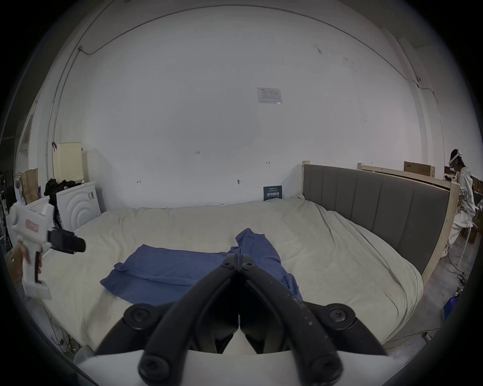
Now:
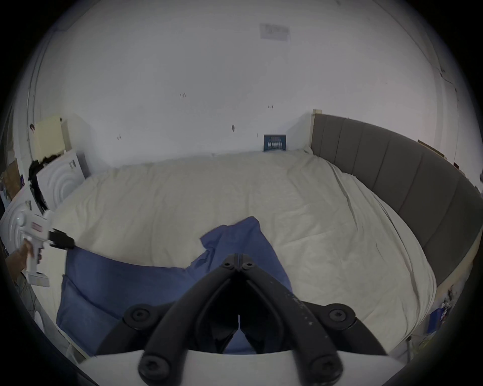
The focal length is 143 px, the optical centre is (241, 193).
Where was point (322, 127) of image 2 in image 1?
[309, 175]
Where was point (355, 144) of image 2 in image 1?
[334, 186]
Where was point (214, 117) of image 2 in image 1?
[223, 173]
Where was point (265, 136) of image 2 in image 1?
[264, 187]
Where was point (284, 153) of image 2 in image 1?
[280, 201]
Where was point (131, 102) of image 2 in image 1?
[152, 152]
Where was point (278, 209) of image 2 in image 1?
[276, 241]
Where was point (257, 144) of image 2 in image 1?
[258, 195]
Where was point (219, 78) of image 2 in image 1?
[227, 140]
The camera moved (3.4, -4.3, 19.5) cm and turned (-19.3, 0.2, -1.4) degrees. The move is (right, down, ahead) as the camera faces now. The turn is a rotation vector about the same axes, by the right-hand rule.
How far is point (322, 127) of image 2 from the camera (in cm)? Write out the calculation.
Match in image 1: (309, 175)
Lens distortion: too large to triangulate
Depth by eye ≈ 76.1 cm
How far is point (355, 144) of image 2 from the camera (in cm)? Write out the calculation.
Match in image 1: (334, 186)
Lens distortion: too large to triangulate
Depth by eye ≈ 49.5 cm
